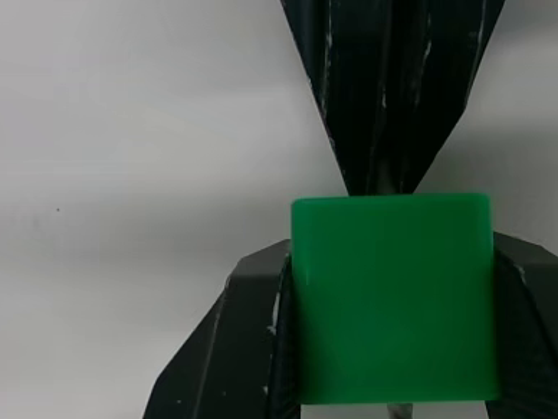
Question: Give your best guess for how wide the lime green block is. [millimeters] Number only.
Answer: 27

